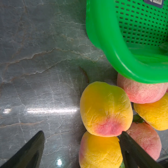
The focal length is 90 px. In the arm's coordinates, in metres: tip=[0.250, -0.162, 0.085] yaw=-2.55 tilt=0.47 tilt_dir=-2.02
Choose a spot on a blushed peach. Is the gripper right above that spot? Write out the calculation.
Blushed peach: at (105, 109)
Where the gripper would land: (62, 104)
Error right in the image ≈ 0.038 m
Error up in the image ≈ 0.015 m (as if seen from straight overhead; perspective puts the point's pixel below the landing spot)
Image right, in the arm's axes = (cos(yaw), sin(yaw)) = (cos(-2.55), sin(-2.55)) = (-0.830, -0.558)
Image up, in the arm's axes = (-sin(yaw), cos(yaw)) = (0.558, -0.830)
Move = error right × image right + error up × image up = 0.038 × (-0.830, -0.558) + 0.015 × (0.558, -0.830) = (-0.023, -0.034) m
Goal = tip + move = (0.250, -0.162) + (-0.023, -0.034) = (0.227, -0.196) m
Distance to move = √((-0.023)² + (-0.034)²) = 0.041 m
Lined up (within 0.02 m)? 0.041 ≥ 0.02, so no
